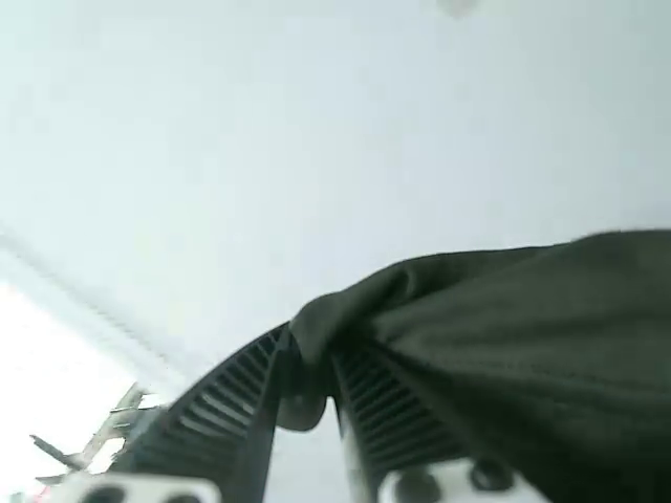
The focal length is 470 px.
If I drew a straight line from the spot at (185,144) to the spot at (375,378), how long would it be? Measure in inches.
~19.3 inches

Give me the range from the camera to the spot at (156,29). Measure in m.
~0.511 meters

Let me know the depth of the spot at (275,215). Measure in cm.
~54.7 centimeters

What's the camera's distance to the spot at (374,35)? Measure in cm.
~50.2 centimeters

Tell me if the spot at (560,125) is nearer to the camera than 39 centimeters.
no

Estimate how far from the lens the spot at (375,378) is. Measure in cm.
~10.6 centimeters

